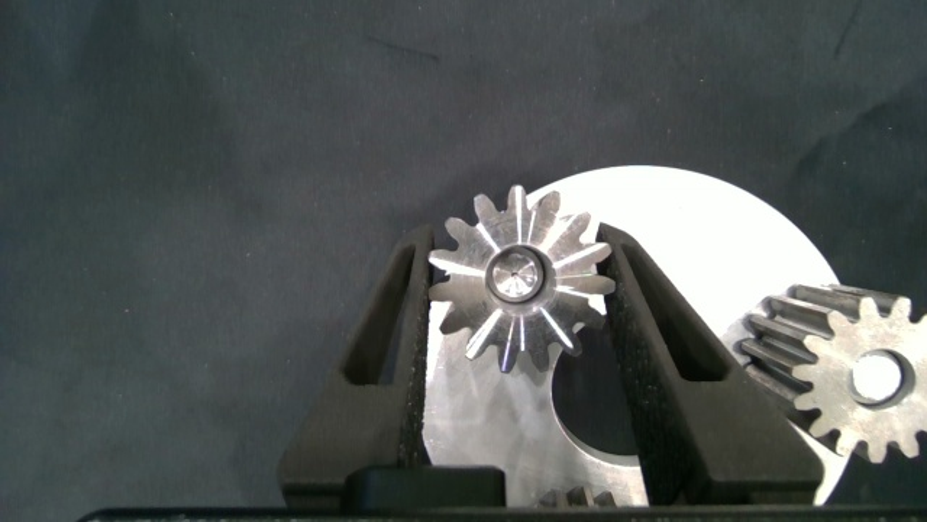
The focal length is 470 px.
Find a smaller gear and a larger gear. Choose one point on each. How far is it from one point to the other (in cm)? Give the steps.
Smaller gear: pixel (835, 350), depth ≈ 12.2 cm
Larger gear: pixel (523, 283), depth ≈ 10.4 cm
Gap in the image plane ≈ 8.6 cm
Depth gap = 12.2 − 10.4 = 1.8 cm
Total distance = √(gap in the image plane² + depth gap²) = √(8.6² + 1.8²) = 8.8 cm
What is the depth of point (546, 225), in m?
0.104
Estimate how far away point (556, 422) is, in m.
0.152
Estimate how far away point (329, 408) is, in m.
0.072
